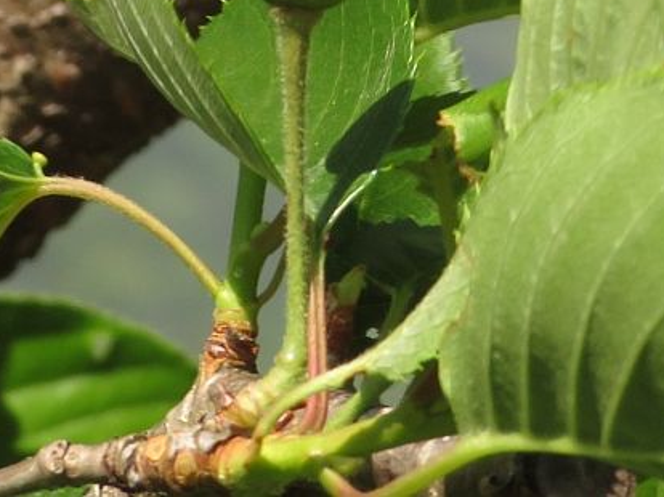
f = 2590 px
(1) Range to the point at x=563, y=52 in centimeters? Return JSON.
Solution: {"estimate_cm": 16.6}
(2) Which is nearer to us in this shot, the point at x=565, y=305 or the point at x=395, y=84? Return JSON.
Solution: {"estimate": "point at x=565, y=305"}
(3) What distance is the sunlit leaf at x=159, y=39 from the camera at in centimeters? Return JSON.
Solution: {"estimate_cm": 17.9}
